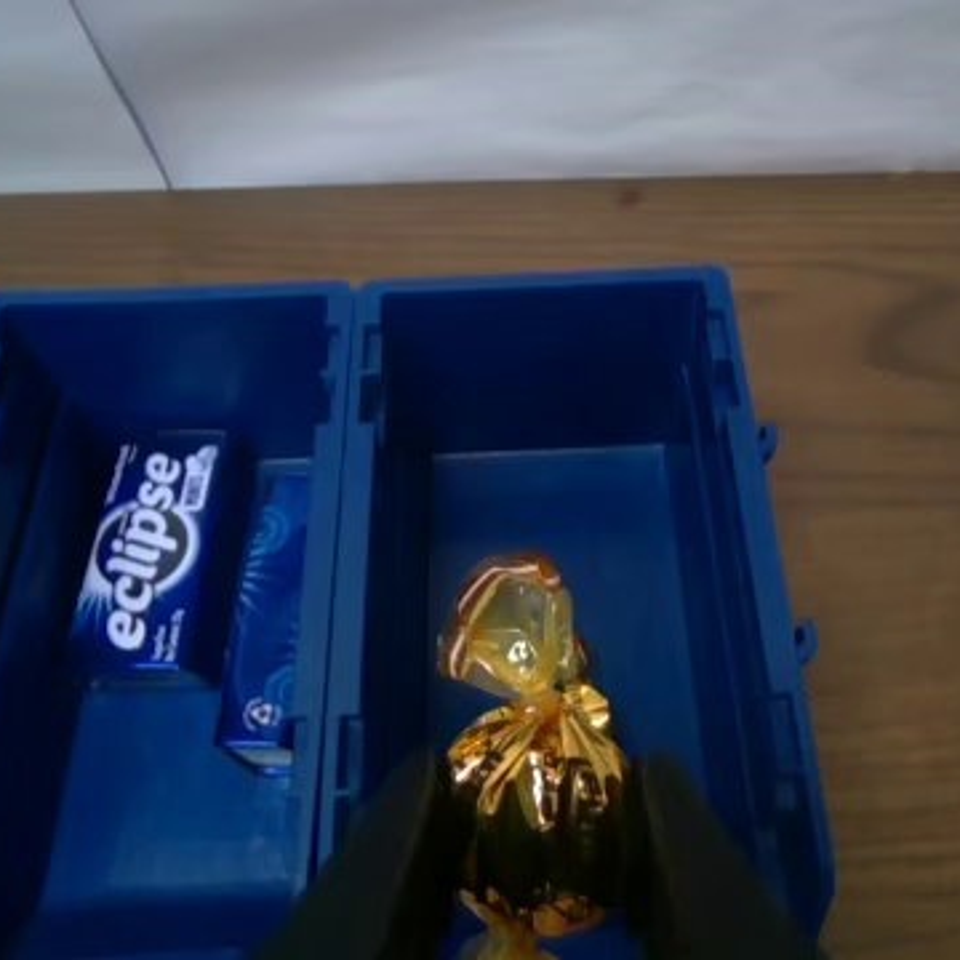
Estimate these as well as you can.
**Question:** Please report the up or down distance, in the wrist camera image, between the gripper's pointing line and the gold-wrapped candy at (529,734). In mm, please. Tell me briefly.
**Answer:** Jog 6 millimeters up.

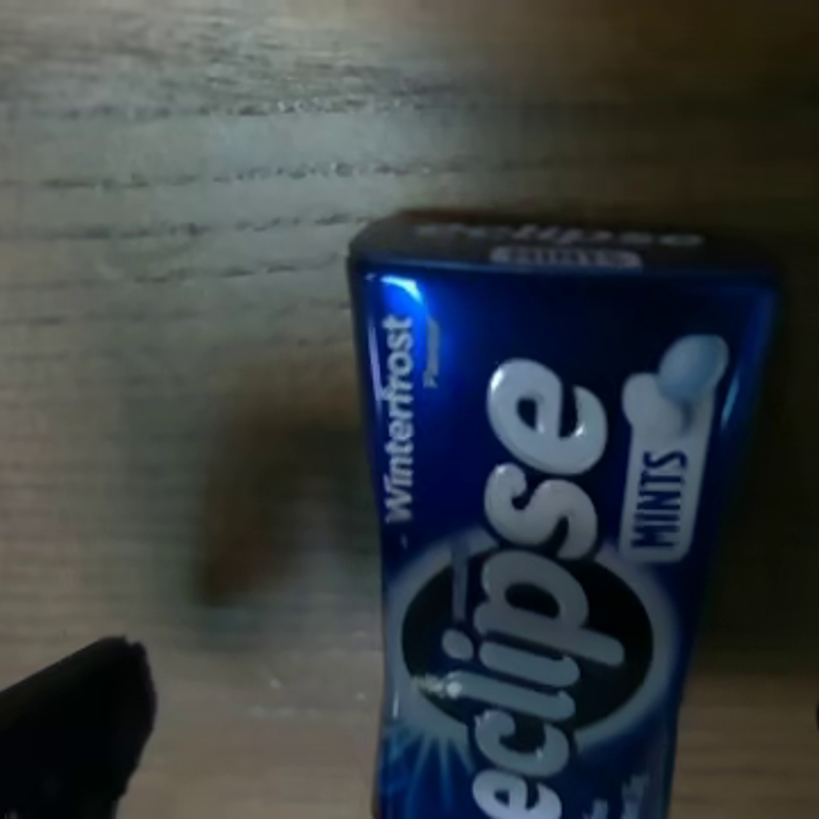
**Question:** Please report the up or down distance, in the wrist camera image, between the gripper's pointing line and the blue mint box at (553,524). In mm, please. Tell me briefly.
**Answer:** Jog 31 millimeters up.

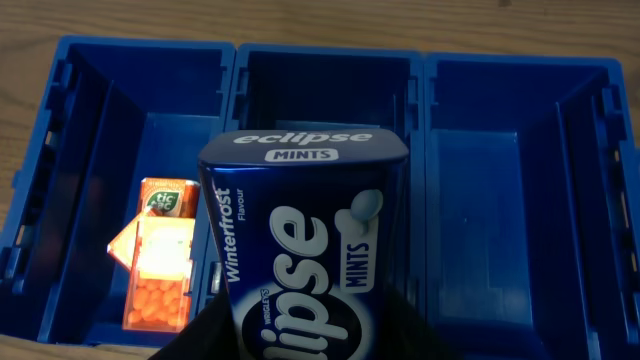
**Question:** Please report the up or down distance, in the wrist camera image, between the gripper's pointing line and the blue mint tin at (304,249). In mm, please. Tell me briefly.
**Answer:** Jog 35 millimeters up.

